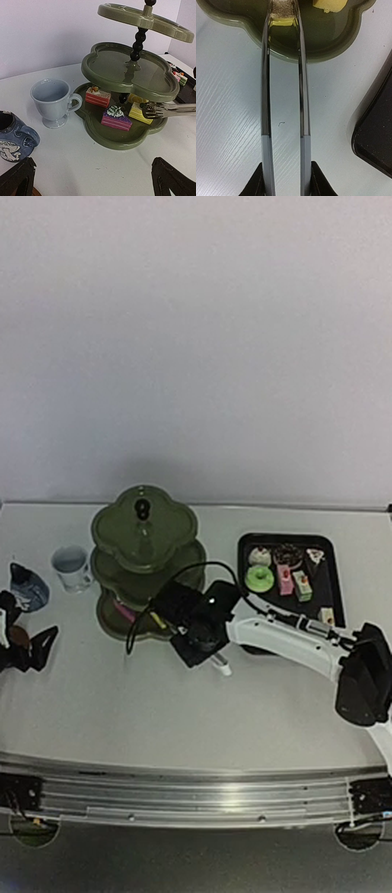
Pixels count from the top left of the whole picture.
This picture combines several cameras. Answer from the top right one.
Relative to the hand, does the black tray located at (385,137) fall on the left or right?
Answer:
right
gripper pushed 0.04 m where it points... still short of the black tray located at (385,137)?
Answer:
Yes.
